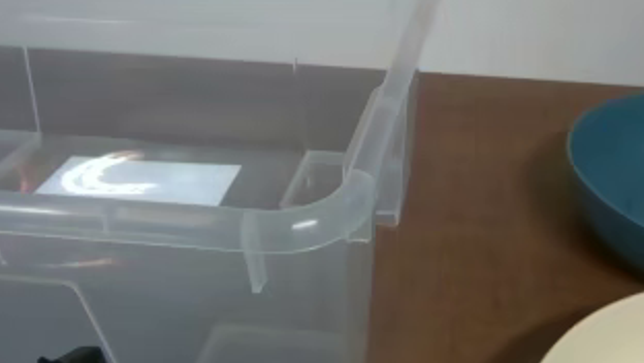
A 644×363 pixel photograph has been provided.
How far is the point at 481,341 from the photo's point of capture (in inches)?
12.97

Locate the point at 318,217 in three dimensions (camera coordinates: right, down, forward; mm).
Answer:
(0, 11, 205)

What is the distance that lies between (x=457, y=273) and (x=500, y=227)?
2.04 inches

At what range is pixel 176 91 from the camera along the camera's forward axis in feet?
1.606

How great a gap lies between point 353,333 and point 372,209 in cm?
6.4

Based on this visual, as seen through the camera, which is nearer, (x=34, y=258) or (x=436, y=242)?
(x=34, y=258)

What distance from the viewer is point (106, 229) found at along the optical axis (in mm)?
215

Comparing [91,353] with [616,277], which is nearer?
[91,353]

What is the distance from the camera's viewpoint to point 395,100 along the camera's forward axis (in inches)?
10.28

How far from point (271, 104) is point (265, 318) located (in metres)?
0.265

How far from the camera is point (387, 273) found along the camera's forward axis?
380 mm

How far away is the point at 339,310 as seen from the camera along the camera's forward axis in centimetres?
22.8

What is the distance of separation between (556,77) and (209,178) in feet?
1.070

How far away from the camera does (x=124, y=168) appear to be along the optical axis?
0.490 metres

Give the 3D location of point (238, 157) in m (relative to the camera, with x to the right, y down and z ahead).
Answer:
(-0.057, -0.017, 0.491)

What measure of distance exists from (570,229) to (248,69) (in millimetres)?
238

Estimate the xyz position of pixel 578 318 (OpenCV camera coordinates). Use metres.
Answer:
(0.133, 0.072, 0.336)

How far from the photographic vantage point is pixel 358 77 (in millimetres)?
446

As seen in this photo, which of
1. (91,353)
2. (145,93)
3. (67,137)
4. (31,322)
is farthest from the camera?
(67,137)

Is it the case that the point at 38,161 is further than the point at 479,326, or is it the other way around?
the point at 38,161

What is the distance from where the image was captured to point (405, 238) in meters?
0.406

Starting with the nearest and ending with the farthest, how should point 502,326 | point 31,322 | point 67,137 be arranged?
point 31,322
point 502,326
point 67,137
